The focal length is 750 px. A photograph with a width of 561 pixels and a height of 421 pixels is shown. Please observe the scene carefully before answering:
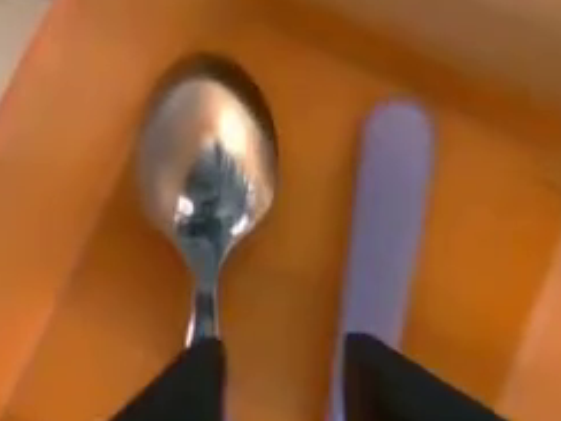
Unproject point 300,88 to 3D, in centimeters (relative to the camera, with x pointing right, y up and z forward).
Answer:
(0.4, 3.1, 19.0)

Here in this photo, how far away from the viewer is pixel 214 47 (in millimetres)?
186

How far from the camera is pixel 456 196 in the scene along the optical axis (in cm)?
18.9

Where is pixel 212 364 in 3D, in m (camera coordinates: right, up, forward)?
(-0.009, -0.019, 0.091)

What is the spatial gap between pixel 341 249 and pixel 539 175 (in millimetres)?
53

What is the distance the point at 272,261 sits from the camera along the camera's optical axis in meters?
0.18

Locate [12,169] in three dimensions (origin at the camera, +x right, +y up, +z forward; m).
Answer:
(-0.052, 0.008, 0.140)

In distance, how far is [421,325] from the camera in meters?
0.18

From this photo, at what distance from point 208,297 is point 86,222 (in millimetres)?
36

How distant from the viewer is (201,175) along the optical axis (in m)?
0.17

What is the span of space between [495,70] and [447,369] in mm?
71

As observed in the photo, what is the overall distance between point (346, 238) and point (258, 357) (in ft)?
0.12

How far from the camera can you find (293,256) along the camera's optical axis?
0.18 metres

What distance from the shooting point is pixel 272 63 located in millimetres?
190

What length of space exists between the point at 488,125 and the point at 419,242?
0.113ft

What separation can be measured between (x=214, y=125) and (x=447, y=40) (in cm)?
5.4

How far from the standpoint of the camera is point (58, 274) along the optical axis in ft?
0.58

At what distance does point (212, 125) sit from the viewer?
17.2 cm
